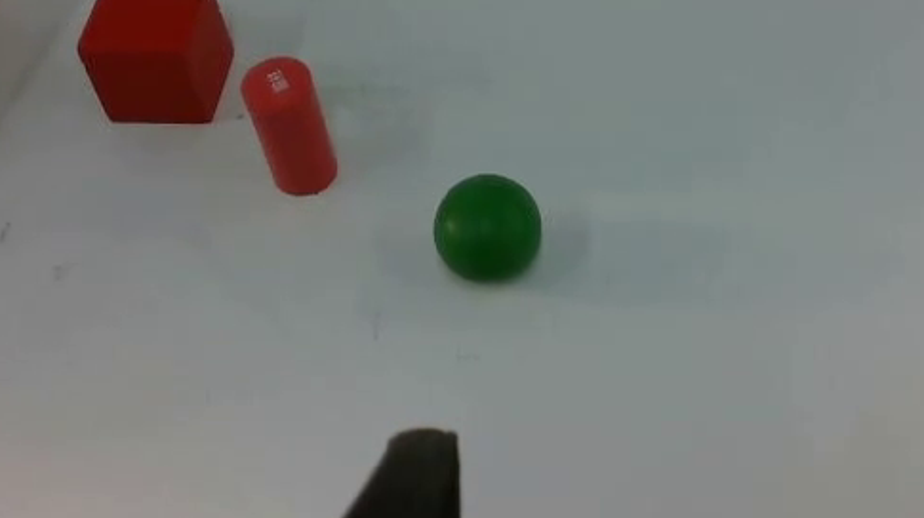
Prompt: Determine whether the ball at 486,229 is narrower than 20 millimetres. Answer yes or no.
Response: no

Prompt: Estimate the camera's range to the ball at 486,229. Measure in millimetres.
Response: 453 millimetres

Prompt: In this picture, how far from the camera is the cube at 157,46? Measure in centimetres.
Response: 50.5 centimetres

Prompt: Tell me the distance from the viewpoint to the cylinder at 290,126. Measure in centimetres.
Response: 47.8 centimetres

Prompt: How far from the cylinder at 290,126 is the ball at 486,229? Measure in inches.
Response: 3.7 inches

